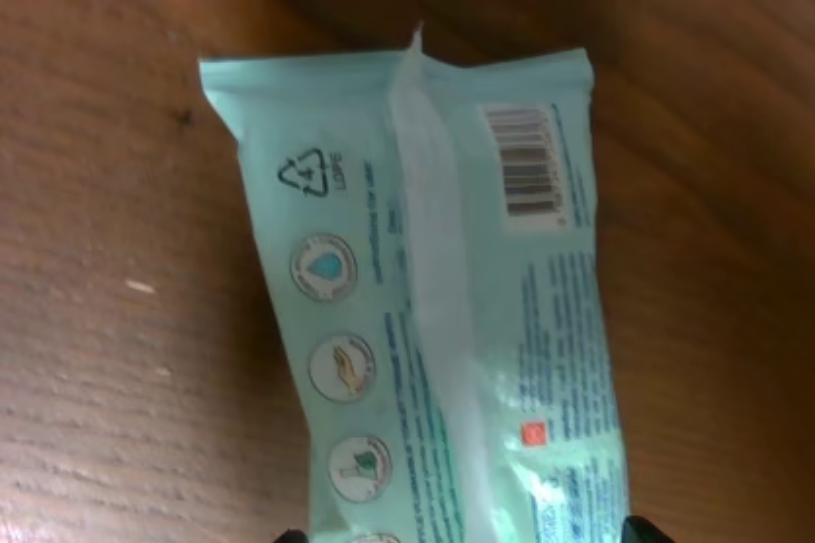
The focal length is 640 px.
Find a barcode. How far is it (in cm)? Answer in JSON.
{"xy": [520, 125], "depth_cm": 12.9}
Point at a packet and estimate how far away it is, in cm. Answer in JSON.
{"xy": [421, 178], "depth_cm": 12.2}
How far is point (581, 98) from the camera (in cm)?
13.9
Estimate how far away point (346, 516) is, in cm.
11.9
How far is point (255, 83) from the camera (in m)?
0.121
